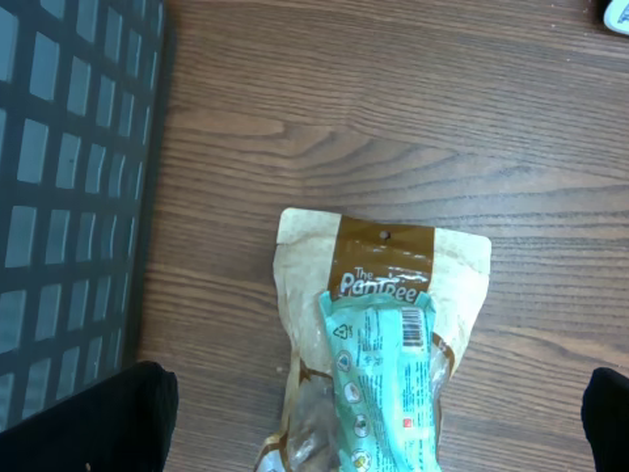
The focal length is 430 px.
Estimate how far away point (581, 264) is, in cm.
31.3
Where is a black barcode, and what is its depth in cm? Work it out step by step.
Position in the image: (413, 314)
Edges: (412, 307), (412, 346)
Apparent size = 346 − 307 = 39 px
True size ≈ 2.5 cm
Distance = focal length × true size ÷ apparent size = 430 × 2.5 ÷ 39 = 27.6 cm
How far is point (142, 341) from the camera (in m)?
0.318
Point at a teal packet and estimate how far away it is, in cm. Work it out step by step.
Position in the image: (378, 325)
Edges: (332, 382), (429, 380)
Apparent size = √((429 − 332)² + (382 − 380)²) = 97 px
True size ≈ 6.1 cm
Distance = focal length × true size ÷ apparent size = 430 × 6.1 ÷ 97 = 27.0 cm
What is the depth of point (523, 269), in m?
0.314
